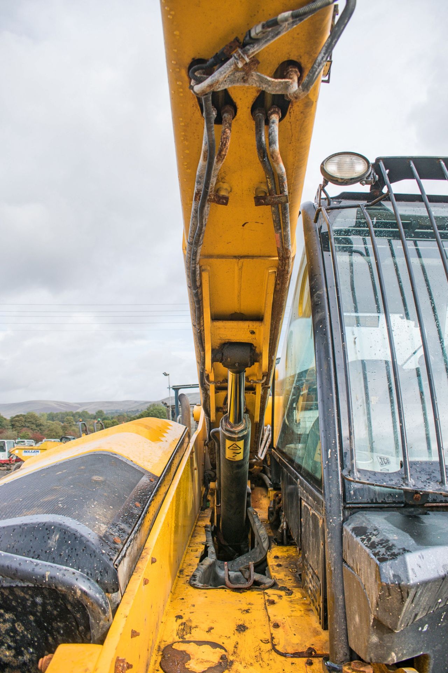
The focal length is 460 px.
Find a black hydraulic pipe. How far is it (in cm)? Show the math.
Position in the image: (234, 481)
Edges: (226, 414), (238, 554)
Apparent size = √((238 - 226)² + (554 - 414)²) = 141 px
Real size ≈ 61.1 cm
Distance = focal length × real size / apparent size = 460 × 61.1 / 141 = 199.3 cm
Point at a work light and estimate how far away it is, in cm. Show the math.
Position in the image: (345, 168)
Edges: (320, 169), (371, 166)
Apparent size = √((371 - 320)² + (169 - 166)²) = 51 px
Real size ≈ 16.7 cm
Distance = focal length × real size / apparent size = 460 × 16.7 / 51 = 150.6 cm
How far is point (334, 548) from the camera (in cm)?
121.6
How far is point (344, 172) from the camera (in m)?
1.51
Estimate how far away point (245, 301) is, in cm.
166.1
